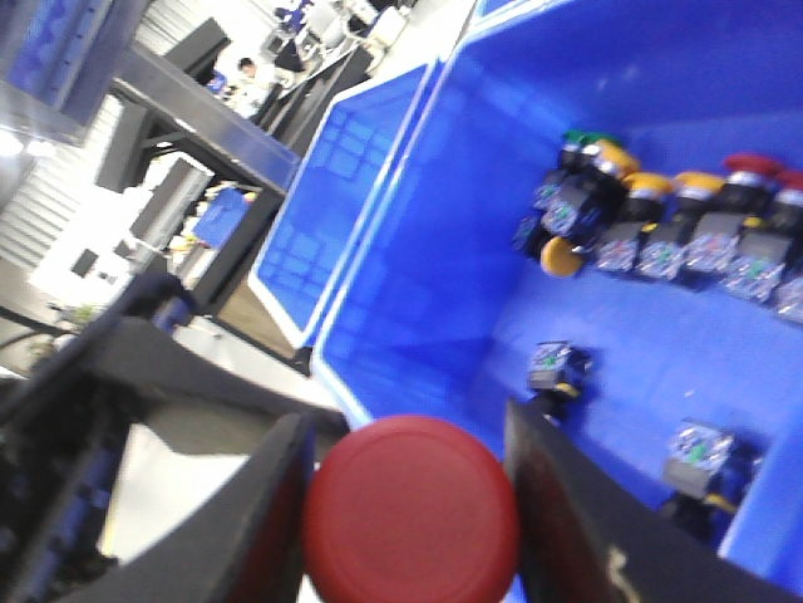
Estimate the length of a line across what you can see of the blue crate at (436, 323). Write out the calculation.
True size ≈ 30.4 cm
Edge pixels: (336, 297), (729, 297)
Apparent size = 729 - 336 = 393 px
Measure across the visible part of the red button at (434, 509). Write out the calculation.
True size ≈ 3.3 cm
Edge pixels: (305, 509), (516, 509)
Apparent size = 516 - 305 = 211 px
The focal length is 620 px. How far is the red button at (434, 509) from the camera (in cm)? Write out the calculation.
Distance = focal length · true size / apparent size = 620 · 3.3 / 211 = 9.7 cm
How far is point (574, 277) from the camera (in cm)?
54.0
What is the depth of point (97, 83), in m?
0.860
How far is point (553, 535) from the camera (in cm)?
8.7
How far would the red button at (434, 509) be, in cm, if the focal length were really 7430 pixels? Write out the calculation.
Distance = focal length · true size / apparent size = 7430 · 3.3 / 211 = 116.2 cm
